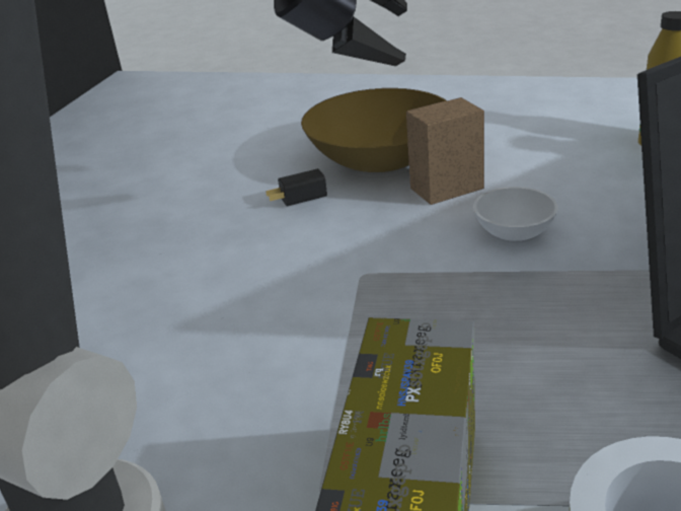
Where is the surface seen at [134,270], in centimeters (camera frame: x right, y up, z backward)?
(-20.1, -1.4, -77.6)

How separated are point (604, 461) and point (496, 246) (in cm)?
32.5

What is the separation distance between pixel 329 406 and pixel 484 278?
20.5 cm

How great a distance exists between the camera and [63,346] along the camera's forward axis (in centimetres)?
40.5

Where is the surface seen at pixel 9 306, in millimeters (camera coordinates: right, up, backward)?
(-156, -24, -379)

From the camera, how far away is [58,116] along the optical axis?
1.159 m

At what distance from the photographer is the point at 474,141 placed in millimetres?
813

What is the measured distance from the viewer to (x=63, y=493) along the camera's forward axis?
40.7 cm

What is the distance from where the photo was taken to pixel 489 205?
0.783 meters

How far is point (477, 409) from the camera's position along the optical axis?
1.852 feet

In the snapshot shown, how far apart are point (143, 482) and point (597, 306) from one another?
15.27 inches

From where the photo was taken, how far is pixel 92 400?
16.24 inches

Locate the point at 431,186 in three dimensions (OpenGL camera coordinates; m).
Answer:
(0.096, 0.073, -0.817)

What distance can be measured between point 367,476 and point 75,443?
0.493 ft

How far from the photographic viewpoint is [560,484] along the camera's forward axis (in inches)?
19.64

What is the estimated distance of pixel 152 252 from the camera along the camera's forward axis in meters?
0.801

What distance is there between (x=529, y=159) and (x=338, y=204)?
234 millimetres
